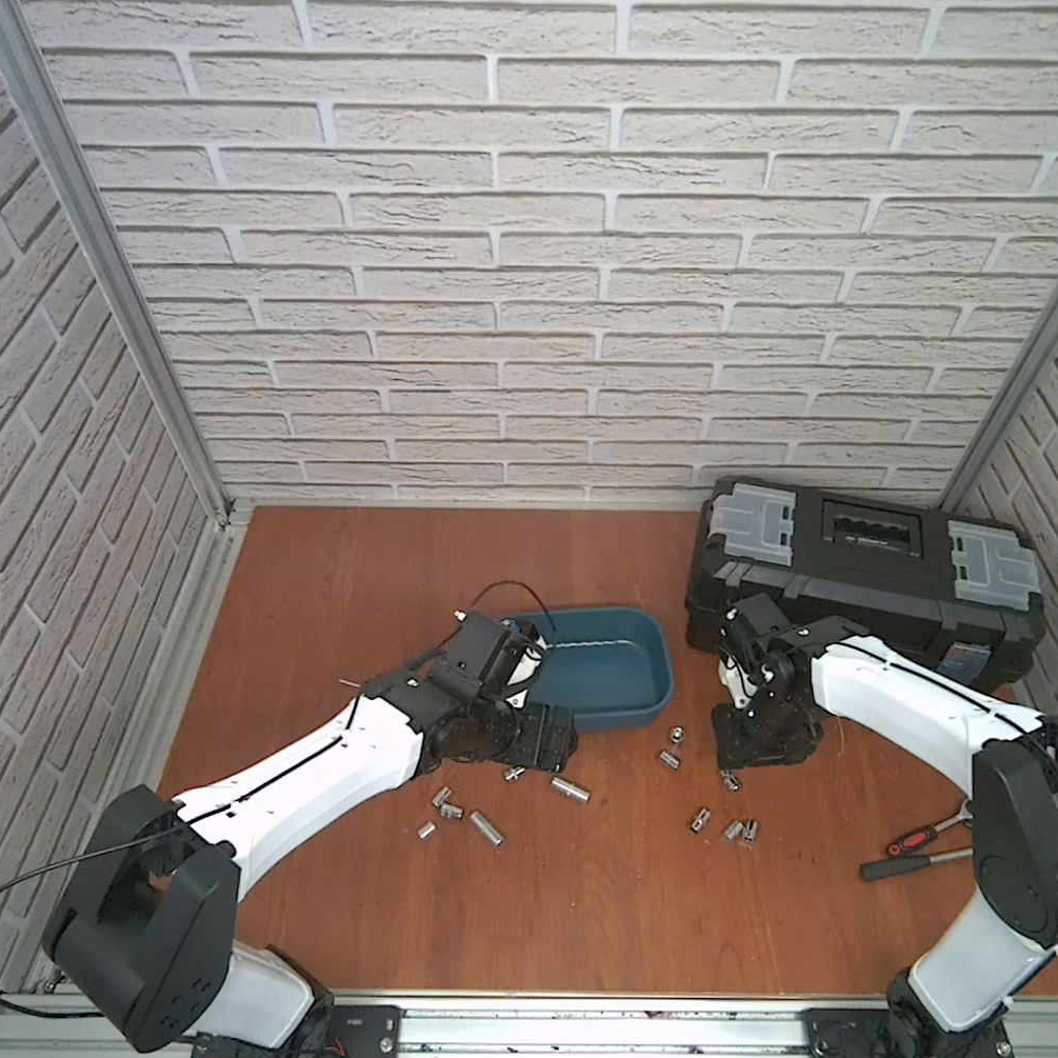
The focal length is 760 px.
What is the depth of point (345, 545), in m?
1.191
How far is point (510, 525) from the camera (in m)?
1.217
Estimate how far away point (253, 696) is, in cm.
101.6
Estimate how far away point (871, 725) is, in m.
0.617
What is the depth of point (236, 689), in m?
1.022
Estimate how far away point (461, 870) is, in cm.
87.4
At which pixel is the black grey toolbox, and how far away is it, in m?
(935, 580), 0.912 m
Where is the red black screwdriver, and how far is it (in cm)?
(910, 853), 87.6 cm
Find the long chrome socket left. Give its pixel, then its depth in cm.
(482, 823), 89.7 cm
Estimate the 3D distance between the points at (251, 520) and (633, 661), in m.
0.649
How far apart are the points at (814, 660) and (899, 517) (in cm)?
42.5
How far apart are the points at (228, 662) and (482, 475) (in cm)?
47.4
